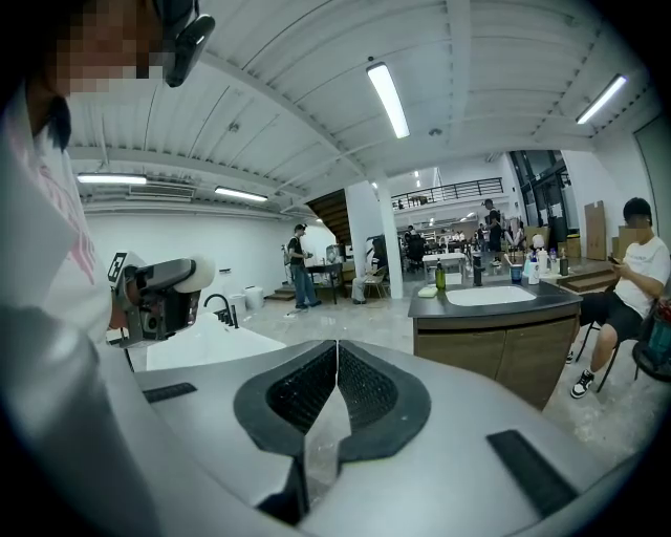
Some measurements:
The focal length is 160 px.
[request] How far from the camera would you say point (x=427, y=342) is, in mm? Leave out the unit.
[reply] 580
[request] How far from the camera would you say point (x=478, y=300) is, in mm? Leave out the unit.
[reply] 579
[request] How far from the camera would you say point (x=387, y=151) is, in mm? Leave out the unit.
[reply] 2659
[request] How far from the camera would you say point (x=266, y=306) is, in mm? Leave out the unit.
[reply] 3728
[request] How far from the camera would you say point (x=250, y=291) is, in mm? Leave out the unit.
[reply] 3679
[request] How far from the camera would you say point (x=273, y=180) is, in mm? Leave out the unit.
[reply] 3205
